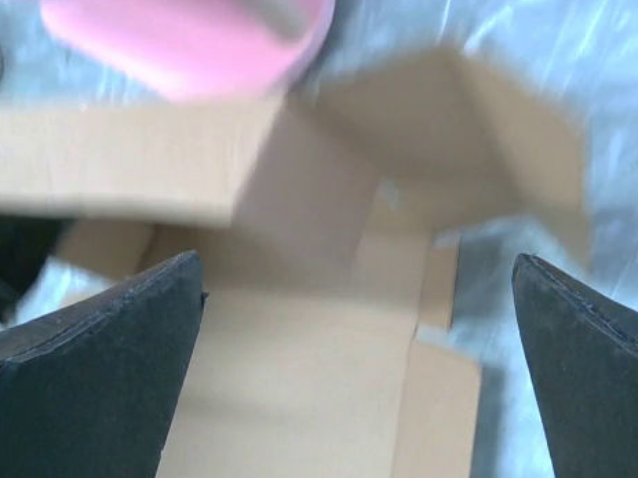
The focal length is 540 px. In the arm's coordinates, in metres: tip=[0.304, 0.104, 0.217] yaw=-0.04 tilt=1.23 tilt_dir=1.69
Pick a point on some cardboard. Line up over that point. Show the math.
Cardboard: pixel (324, 419)
Going straight down, the gripper lands at: (510, 330)
Error right in the picture ≈ -0.127 m
Error up in the picture ≈ -0.055 m
Picture right, in the arm's axes = (cos(yaw), sin(yaw)) = (cos(-0.04), sin(-0.04)) = (0.999, -0.040)
Picture up, in the arm's axes = (-sin(yaw), cos(yaw)) = (0.040, 0.999)
Move = error right × picture right + error up × picture up = -0.127 × (0.999, -0.040) + (-0.055) × (0.040, 0.999) = (-0.129, -0.050) m
Goal = tip + move = (0.304, 0.104) + (-0.129, -0.050) = (0.175, 0.054) m
Length of the move = √((-0.129)² + (-0.050)²) = 0.138 m
Lined up before moving (within 0.02 m)? 0.138 ≥ 0.02, so no
